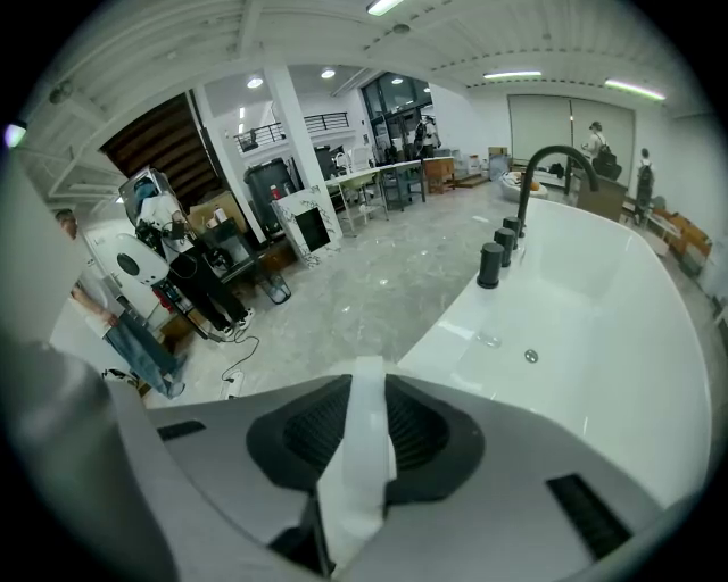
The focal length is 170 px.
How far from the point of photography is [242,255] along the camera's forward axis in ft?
6.33

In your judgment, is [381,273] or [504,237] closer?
[504,237]

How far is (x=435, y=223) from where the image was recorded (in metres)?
2.02

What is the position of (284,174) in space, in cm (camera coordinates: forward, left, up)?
(191.1, 111.9, 160.9)

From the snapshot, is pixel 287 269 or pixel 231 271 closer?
pixel 231 271

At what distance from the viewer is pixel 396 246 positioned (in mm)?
1788

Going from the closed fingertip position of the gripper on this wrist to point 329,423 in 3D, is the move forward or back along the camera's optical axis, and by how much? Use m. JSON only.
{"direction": "back", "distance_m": 0.029}

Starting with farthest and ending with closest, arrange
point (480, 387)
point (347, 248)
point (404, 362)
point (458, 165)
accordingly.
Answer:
point (458, 165) > point (347, 248) > point (404, 362) > point (480, 387)

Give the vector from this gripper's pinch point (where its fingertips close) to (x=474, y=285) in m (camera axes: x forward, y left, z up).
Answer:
(0.229, -0.237, 0.070)

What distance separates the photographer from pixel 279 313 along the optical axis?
1.40 m

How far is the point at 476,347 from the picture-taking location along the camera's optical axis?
0.801 ft

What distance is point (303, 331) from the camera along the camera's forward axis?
3.816ft

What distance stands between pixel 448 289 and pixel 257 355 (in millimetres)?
1434

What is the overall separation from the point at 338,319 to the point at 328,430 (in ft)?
3.66

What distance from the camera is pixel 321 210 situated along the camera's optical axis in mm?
1719

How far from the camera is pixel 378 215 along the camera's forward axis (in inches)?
111.49

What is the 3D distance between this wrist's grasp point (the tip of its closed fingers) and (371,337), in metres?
0.91

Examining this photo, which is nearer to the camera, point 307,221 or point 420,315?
point 420,315

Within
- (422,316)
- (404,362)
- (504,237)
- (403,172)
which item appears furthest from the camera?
(403,172)

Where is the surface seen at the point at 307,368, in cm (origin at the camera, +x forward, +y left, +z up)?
(92.0, 35.0, -43.6)

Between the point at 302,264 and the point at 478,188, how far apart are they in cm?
403.9

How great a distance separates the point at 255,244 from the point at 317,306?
5.060 feet

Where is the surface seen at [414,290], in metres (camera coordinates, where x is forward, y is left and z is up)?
(1.198, -0.331, 0.024)

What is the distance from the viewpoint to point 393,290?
1.26 metres

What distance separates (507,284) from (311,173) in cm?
236.3

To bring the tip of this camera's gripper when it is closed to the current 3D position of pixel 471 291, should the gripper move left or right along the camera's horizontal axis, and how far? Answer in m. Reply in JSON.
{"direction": "right", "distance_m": 0.223}

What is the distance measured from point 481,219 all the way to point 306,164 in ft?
7.50
